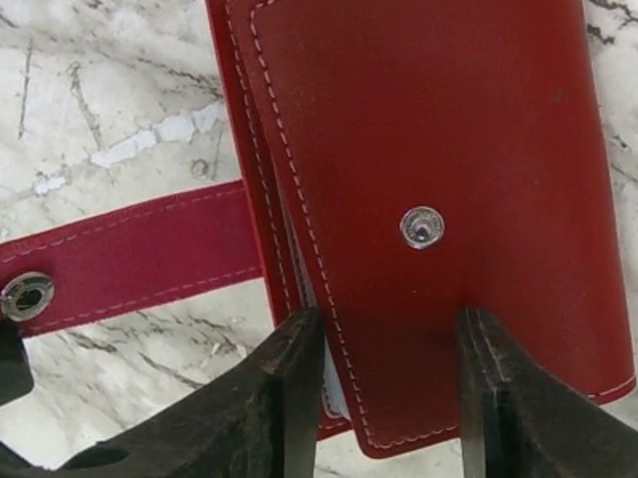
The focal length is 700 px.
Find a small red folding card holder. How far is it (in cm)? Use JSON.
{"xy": [406, 75], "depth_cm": 13.3}
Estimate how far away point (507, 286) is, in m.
0.147
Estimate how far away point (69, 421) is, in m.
0.247
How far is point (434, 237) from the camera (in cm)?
14.2
